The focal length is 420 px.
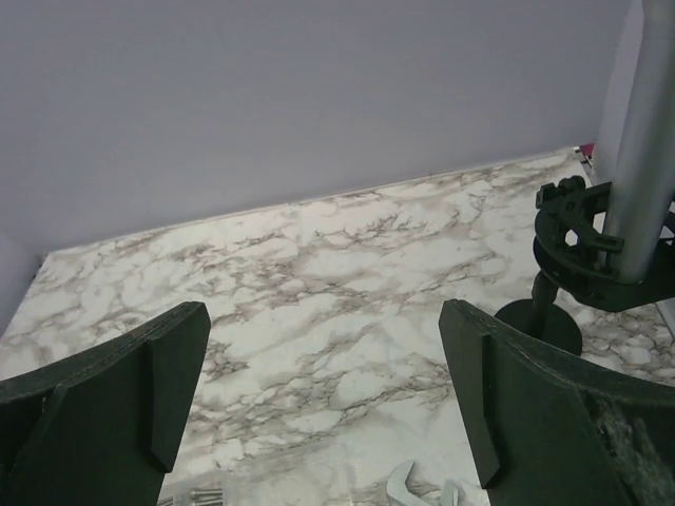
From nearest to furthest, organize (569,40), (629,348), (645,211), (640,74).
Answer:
(640,74)
(645,211)
(629,348)
(569,40)

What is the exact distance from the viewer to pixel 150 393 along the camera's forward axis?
0.10 meters

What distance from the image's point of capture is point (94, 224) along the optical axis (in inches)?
34.54

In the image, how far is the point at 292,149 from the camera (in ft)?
2.38

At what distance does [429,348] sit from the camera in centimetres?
56.2

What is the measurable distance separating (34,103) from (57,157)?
0.11 meters

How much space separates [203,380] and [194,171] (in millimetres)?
376

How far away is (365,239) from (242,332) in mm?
254

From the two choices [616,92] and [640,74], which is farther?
[616,92]

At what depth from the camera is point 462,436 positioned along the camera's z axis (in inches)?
19.11

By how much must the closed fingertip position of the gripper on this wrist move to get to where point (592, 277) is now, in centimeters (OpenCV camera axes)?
(16.3, -0.6, 10.7)

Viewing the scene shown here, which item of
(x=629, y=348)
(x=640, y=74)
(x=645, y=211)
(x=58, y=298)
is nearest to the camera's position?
(x=640, y=74)

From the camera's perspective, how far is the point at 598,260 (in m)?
0.26

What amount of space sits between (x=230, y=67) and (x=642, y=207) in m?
0.56

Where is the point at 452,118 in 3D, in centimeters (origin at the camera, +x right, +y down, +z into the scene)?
(18.4, -22.4, 67.5)

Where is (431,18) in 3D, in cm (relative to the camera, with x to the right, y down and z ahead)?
(12.3, -31.9, 55.2)

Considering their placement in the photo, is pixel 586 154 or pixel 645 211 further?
pixel 586 154

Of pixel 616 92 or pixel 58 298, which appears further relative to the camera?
pixel 58 298

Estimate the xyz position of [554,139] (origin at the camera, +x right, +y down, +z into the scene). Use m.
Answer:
(0.368, -0.199, 0.707)

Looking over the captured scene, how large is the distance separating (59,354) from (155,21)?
0.58 m

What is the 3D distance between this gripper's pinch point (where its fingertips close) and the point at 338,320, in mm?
483

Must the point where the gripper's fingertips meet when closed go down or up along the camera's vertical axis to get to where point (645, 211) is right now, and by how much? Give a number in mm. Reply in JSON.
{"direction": "up", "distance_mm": 45}

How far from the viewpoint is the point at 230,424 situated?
0.57m

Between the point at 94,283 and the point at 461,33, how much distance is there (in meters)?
0.80

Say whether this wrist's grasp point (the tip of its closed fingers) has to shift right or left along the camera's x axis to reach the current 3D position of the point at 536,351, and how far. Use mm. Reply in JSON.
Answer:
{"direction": "right", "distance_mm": 50}

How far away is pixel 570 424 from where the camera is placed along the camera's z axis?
6.8cm

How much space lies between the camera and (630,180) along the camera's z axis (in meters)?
0.24
